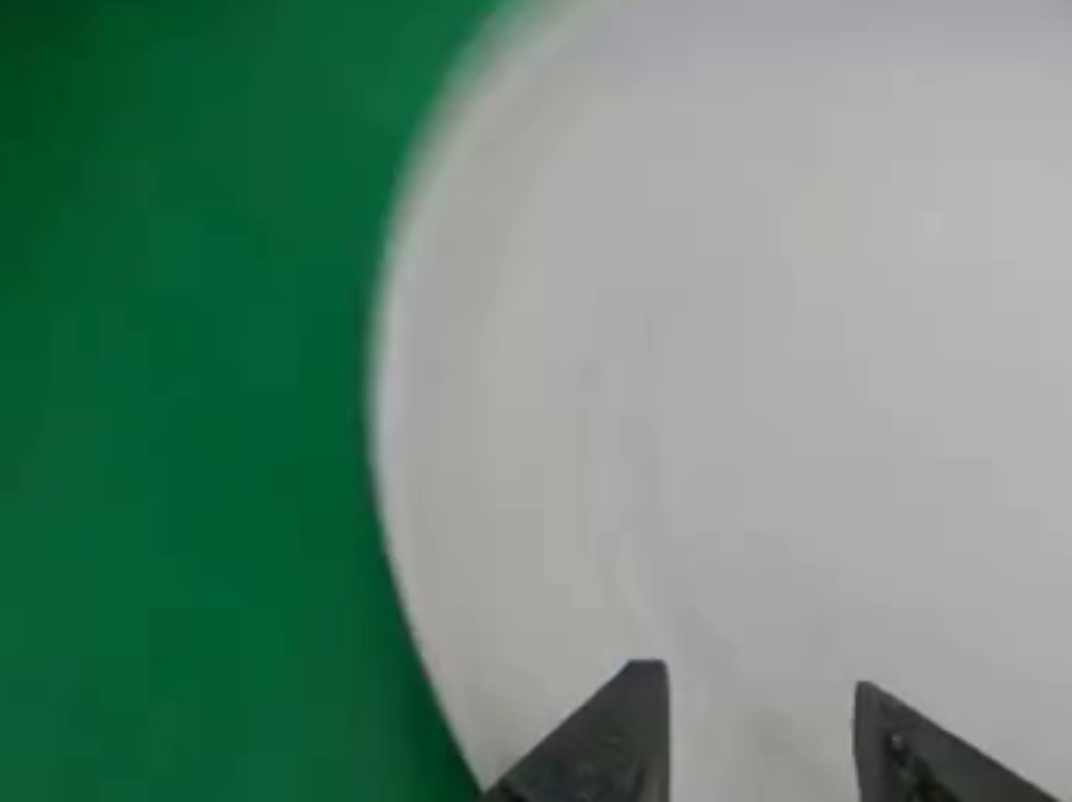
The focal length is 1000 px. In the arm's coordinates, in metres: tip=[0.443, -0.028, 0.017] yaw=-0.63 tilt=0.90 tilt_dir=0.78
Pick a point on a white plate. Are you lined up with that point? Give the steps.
White plate: at (1011, 317)
Going straight down, the gripper lands at: (713, 742)
Error right in the image ≈ 0.048 m
Error up in the image ≈ 0.070 m
Image right, in the arm's axes = (cos(yaw), sin(yaw)) = (cos(-0.63), sin(-0.63)) = (0.808, -0.589)
Image up, in the arm's axes = (-sin(yaw), cos(yaw)) = (0.589, 0.808)
Move = error right × image right + error up × image up = 0.048 × (0.808, -0.589) + 0.070 × (0.589, 0.808) = (0.080, 0.028) m
Goal = tip + move = (0.443, -0.028) + (0.080, 0.028) = (0.523, 0.000) m
Distance to move = √(0.080² + 0.028²) = 0.085 m
Lined up (within 0.02 m)? 0.085 ≥ 0.02, so no
